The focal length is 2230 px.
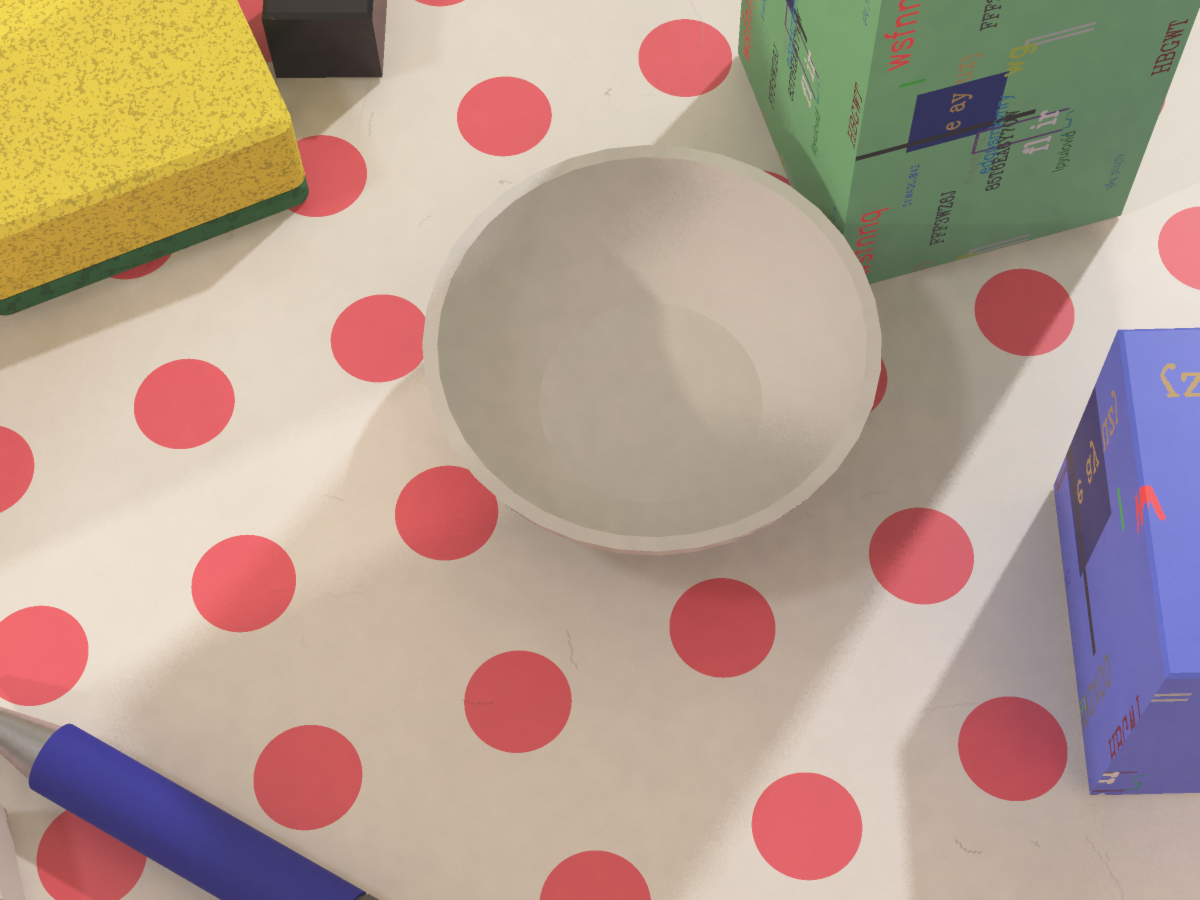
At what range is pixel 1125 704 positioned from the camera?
15.99 inches

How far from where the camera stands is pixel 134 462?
47.4 cm

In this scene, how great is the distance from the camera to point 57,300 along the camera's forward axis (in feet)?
1.610

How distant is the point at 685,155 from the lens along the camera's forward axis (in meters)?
0.467

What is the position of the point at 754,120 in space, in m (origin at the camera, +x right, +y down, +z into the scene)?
(0.035, -0.075, 0.508)

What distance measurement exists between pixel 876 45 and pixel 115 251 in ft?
0.583

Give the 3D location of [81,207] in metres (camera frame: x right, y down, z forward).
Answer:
(-0.108, -0.051, 0.466)

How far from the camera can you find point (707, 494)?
0.463 m

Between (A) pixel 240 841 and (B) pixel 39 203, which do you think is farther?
(B) pixel 39 203

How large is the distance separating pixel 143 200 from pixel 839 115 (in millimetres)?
148

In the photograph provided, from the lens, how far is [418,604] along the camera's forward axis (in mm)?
459

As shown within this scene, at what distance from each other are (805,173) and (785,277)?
2.6 centimetres

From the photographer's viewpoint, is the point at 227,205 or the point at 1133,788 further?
the point at 227,205

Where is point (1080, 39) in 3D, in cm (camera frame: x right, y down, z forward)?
(9.1, -7.8, 42.3)

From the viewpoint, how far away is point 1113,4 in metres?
0.416

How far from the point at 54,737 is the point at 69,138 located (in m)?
0.128

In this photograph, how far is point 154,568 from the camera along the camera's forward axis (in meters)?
0.463

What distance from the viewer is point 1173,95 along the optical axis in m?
0.509

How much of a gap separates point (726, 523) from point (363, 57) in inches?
5.65

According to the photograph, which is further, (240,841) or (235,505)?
(235,505)
